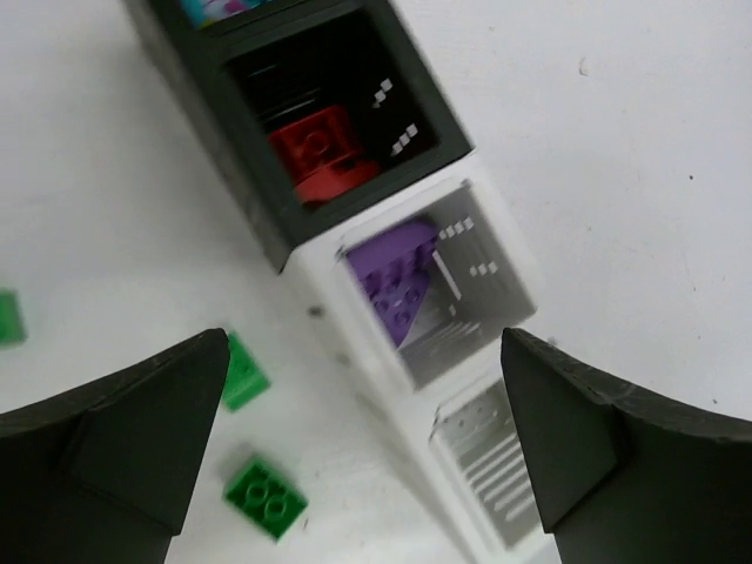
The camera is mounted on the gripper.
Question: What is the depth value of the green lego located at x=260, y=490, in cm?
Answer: 29.8 cm.

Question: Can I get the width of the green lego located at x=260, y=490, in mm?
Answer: 33 mm.

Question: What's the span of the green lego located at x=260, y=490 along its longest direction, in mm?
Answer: 48 mm.

